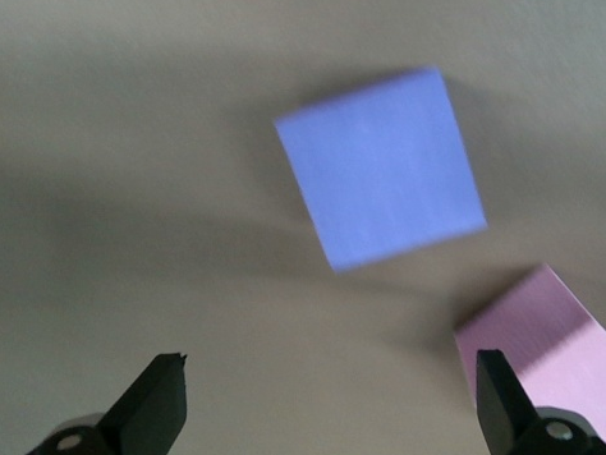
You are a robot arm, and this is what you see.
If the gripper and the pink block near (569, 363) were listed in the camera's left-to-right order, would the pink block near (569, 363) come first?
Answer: no
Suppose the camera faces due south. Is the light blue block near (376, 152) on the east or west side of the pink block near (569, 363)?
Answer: east
